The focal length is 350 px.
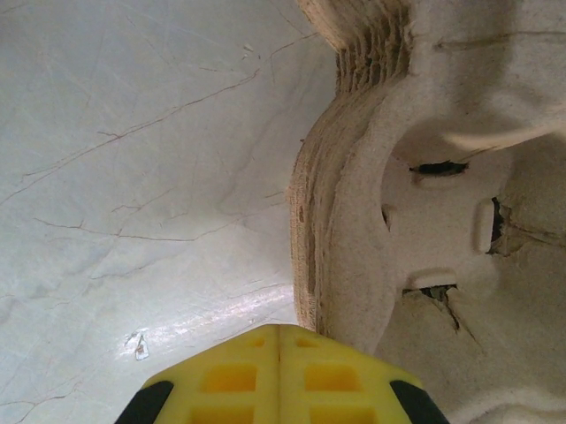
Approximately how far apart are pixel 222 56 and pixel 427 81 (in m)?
0.091

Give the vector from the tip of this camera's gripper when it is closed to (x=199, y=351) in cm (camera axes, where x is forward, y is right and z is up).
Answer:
(6.5, -3.7, -2.8)

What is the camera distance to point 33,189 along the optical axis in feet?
0.431

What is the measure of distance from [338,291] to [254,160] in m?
0.084

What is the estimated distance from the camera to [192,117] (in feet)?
0.458

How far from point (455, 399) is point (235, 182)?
10.8cm

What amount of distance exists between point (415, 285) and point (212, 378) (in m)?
0.092

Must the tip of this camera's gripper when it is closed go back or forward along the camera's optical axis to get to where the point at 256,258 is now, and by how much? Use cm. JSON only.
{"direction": "forward", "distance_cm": 6.3}

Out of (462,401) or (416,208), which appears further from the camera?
(416,208)

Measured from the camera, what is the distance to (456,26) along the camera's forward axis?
72 mm

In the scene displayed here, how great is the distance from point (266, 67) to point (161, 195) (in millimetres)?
68

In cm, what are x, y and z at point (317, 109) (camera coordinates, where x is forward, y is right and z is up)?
(15.0, 1.7, 4.5)

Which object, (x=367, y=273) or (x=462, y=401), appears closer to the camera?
(x=367, y=273)

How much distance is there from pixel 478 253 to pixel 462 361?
4.8cm

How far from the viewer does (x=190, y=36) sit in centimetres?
13.4

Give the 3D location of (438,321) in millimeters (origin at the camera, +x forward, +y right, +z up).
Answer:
(124, 57, -39)

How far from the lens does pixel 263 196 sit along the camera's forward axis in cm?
15.2

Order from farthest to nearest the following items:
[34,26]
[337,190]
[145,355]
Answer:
[145,355], [34,26], [337,190]

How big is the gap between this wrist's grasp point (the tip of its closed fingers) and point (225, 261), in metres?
0.067

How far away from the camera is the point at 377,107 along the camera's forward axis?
0.243ft

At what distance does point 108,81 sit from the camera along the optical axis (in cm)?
13.1

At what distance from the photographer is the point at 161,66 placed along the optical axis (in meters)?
0.134

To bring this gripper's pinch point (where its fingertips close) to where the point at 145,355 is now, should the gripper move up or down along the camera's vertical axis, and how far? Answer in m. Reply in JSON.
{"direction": "down", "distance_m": 0.028}

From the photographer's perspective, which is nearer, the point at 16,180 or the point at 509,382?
the point at 509,382

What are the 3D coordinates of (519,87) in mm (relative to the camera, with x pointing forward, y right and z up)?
(73, 51, 27)

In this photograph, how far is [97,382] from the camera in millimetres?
149

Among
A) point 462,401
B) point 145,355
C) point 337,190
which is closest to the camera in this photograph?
point 337,190
